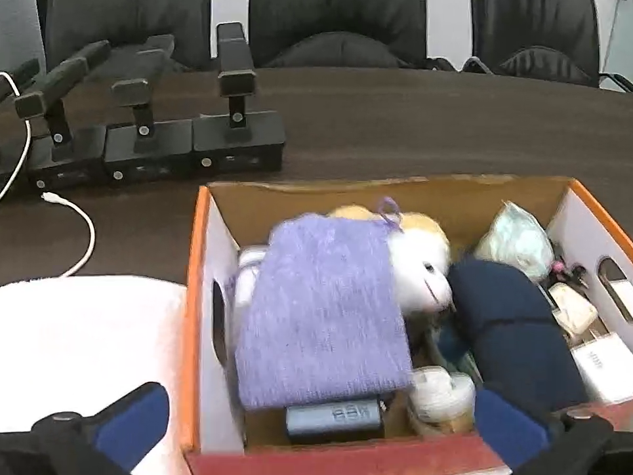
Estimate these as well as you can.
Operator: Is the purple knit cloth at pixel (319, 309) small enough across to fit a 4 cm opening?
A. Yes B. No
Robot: B.
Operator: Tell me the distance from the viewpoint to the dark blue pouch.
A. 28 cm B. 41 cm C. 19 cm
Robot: A.
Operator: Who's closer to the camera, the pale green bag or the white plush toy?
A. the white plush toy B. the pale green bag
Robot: A.
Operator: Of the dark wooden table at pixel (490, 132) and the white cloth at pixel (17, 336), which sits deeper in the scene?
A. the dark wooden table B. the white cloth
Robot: A.
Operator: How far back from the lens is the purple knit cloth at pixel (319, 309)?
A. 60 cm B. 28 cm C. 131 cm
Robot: B.
